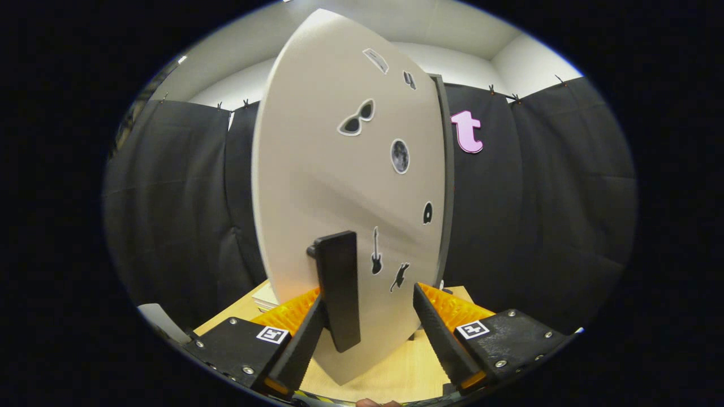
| the surface at (287, 310) depth (from camera) | 9.9 centimeters |
| measured depth of the surface at (238, 285) | 86.4 centimeters |
| viewer distance to the surface at (511, 220) | 78.1 centimeters |
| distance between the surface at (462, 250) and the surface at (452, 88) | 102.9 centimeters |
| the surface at (505, 232) z-depth | 79.6 centimeters |
| depth reading for the surface at (278, 333) | 6.7 centimeters |
